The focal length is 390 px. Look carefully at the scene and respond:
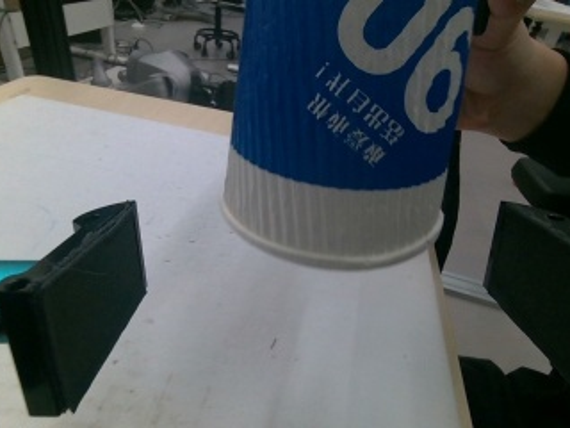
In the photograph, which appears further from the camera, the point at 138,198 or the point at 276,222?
the point at 138,198

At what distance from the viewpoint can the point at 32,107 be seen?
46.6 cm

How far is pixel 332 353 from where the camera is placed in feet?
0.802

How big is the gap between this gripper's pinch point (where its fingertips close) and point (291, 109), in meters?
0.037

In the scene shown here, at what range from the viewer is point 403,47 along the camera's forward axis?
9.1cm

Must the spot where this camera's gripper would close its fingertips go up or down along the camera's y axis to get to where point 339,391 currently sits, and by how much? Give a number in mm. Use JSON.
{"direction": "down", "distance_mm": 96}

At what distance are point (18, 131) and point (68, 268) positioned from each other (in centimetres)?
44.2

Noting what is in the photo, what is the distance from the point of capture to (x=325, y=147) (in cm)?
10.1

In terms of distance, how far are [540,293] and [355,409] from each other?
0.166 meters

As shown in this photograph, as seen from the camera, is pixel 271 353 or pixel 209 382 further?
pixel 271 353

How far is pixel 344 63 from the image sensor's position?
0.092 meters

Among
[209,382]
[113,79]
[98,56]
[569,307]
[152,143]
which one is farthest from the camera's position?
[98,56]

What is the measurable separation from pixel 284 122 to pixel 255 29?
0.026 m

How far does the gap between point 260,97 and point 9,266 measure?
0.071m

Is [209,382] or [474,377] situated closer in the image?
[209,382]

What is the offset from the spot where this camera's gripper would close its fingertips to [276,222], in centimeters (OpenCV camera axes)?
(-1.0, -0.5, 0.1)

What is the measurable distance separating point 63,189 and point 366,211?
1.057ft

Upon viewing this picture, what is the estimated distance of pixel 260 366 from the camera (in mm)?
231

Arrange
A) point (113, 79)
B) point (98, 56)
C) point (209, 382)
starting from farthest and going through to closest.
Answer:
1. point (98, 56)
2. point (113, 79)
3. point (209, 382)

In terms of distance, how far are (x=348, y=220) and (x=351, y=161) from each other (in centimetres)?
1.7

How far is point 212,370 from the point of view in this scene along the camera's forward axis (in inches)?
8.85

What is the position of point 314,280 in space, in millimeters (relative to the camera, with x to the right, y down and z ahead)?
(22, 51, 294)

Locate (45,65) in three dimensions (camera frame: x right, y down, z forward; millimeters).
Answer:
(-723, -449, 1146)

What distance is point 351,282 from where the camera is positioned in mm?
298

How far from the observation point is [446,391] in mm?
234

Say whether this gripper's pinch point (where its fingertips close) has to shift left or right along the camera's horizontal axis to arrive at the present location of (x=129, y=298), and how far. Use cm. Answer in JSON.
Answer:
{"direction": "left", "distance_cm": 4.4}

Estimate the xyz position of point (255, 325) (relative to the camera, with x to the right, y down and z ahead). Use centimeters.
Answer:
(-1.9, 7.3, 25.4)
